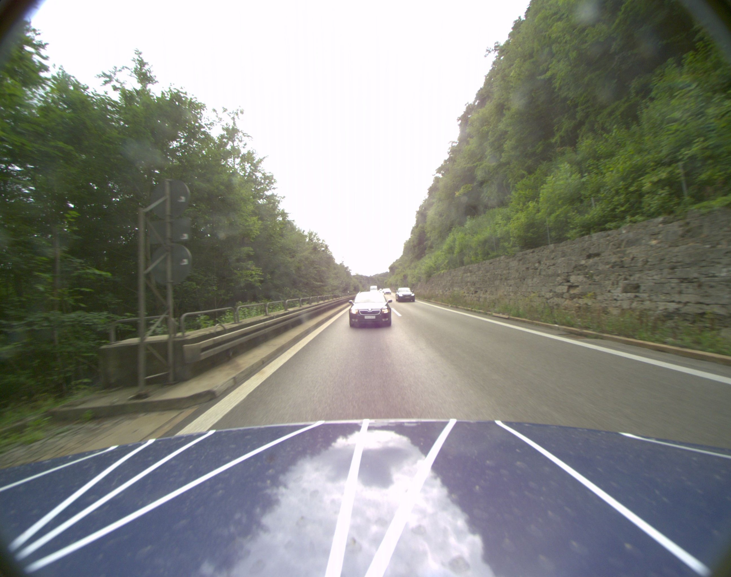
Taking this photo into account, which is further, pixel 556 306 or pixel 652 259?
pixel 556 306

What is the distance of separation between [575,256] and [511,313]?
3778mm

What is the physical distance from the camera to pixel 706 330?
5476mm

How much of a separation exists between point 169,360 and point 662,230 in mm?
11751

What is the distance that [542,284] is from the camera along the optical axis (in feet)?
36.6

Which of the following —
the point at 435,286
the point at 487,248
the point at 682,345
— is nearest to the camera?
the point at 682,345

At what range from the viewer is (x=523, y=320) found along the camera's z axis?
10.7 metres

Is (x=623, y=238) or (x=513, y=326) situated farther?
(x=513, y=326)

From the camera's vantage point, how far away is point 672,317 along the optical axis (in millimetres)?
6189

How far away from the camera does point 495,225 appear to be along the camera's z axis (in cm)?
1854

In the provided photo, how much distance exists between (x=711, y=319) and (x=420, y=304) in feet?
61.3

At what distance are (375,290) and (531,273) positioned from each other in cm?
5703

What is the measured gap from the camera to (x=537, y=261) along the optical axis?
11878mm

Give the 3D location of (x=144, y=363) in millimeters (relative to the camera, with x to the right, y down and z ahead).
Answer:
(-3411, 1105, 3935)

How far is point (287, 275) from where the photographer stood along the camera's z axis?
28298mm

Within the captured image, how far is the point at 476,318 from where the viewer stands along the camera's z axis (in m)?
13.1

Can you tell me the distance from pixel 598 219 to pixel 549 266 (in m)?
2.44

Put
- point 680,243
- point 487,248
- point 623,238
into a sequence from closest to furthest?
1. point 680,243
2. point 623,238
3. point 487,248

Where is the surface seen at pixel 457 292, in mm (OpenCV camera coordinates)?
(7828, 89, 22137)

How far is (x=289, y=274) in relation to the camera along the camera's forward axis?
28305 millimetres

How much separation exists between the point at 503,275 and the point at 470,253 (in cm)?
751

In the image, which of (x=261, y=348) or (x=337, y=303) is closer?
(x=261, y=348)

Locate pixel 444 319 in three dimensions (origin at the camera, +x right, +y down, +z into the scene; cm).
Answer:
(389, 143, 1286)
